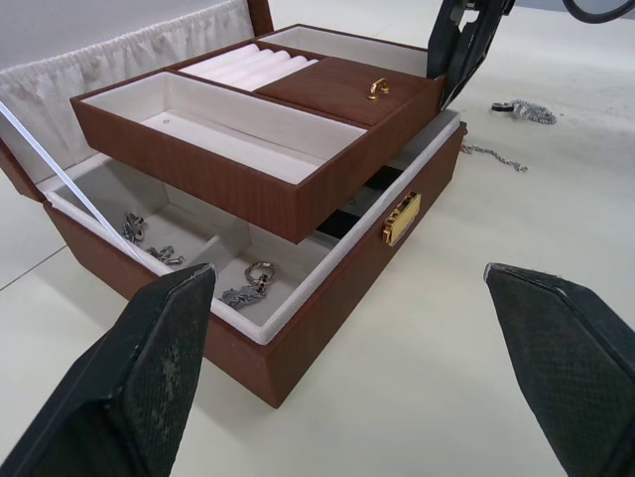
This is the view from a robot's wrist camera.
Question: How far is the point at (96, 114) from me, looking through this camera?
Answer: The camera is 8.2 inches from the point at (96, 114).

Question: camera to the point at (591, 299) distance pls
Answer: Its depth is about 2.8 inches.

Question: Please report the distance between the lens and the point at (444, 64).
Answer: That's 9.9 inches.

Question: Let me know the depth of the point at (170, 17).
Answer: Looks like 11.2 inches.

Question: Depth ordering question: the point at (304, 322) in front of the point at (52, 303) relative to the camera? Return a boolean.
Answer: true

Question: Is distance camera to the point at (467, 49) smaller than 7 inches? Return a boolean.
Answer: false

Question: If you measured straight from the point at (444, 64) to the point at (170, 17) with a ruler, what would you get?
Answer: That's roughly 7.9 inches.

